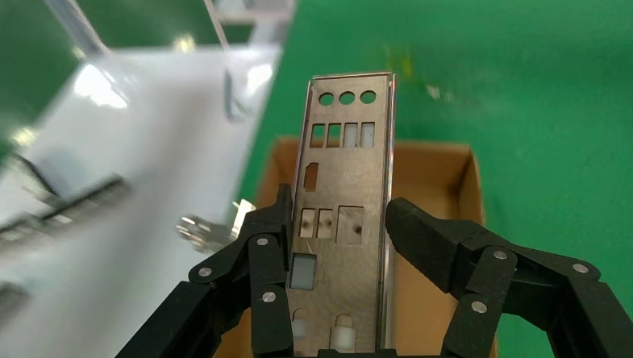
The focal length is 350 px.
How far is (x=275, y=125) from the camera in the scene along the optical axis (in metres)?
0.417

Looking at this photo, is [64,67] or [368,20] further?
[64,67]

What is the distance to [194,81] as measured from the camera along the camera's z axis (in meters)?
0.660

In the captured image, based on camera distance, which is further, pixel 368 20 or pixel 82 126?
pixel 82 126

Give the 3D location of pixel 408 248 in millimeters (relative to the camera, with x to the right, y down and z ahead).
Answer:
(38, 29, 144)

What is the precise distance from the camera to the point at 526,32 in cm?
44.7

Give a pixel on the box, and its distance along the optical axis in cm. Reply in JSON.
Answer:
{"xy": [442, 175], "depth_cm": 33.5}

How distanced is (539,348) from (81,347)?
1.588 ft

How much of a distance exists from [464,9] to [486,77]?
13.8 cm

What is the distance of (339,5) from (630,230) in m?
0.449

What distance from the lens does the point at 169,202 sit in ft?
1.692

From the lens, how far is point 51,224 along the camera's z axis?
503 millimetres

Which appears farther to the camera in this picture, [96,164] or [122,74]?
[122,74]

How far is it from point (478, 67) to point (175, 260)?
45.6cm

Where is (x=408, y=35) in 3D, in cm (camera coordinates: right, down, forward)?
(12.3, -19.3, 47.5)

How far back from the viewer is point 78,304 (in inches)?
17.57

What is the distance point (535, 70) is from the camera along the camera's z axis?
0.410 meters

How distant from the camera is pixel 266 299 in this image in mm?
94
